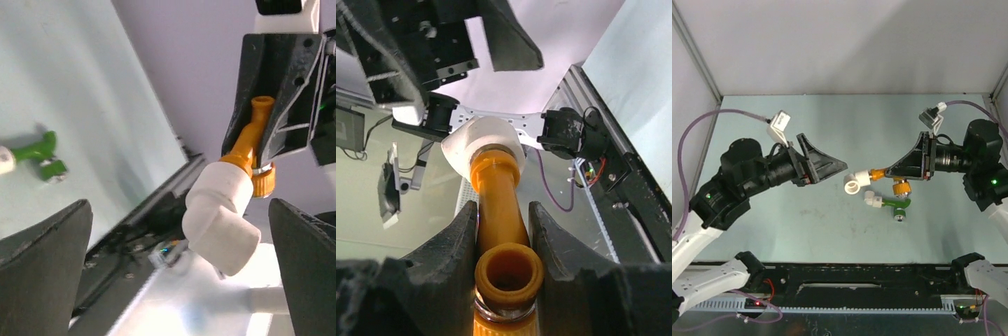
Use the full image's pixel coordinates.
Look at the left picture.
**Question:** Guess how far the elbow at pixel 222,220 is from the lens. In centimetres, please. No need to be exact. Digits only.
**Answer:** 17

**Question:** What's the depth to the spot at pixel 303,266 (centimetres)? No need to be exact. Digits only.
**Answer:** 10

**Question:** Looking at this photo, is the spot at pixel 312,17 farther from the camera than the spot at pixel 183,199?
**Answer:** No

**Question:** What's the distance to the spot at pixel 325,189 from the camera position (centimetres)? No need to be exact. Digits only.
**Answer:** 78

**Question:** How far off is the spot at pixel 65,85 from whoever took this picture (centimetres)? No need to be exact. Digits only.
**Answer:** 58

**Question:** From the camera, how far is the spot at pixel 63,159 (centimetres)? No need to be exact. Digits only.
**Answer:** 53

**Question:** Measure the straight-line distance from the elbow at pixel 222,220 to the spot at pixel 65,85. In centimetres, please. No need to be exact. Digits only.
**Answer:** 50

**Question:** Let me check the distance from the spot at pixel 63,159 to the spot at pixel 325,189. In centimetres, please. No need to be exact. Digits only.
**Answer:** 65

